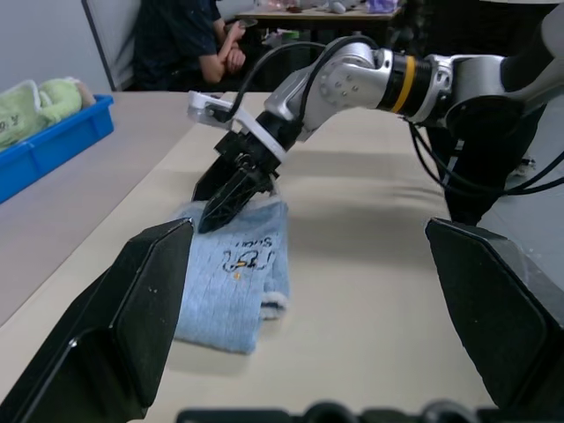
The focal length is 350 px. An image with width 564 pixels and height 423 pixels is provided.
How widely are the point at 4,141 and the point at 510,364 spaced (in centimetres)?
64.1

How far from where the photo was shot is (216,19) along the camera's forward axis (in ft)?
3.788

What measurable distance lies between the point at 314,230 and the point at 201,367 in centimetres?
17.5

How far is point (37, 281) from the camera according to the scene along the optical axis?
335 mm

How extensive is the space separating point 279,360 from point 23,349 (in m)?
0.207

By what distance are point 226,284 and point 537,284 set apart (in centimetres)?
24.4

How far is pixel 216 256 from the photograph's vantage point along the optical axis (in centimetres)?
31.4

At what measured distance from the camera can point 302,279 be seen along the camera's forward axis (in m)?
0.313

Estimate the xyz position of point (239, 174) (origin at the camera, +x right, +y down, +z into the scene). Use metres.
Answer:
(-0.041, -0.038, 0.339)

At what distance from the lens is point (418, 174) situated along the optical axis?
438 millimetres

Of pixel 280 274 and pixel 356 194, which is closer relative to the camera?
pixel 280 274

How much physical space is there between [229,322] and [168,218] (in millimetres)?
175

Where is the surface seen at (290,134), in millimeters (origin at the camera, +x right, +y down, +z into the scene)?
(9, -81, 350)

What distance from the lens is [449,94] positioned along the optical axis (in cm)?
32.6

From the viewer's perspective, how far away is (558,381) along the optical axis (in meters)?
0.059

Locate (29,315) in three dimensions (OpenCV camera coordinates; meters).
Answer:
(-0.223, 0.089, 0.302)

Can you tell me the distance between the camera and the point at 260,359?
25.5 cm

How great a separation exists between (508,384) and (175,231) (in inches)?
3.18

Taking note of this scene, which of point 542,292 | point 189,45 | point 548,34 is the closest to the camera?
point 542,292

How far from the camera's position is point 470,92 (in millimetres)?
310

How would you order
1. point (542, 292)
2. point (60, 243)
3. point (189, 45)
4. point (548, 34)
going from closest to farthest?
point (542, 292)
point (548, 34)
point (60, 243)
point (189, 45)

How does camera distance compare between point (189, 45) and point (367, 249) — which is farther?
point (189, 45)

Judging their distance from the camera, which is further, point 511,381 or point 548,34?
point 548,34
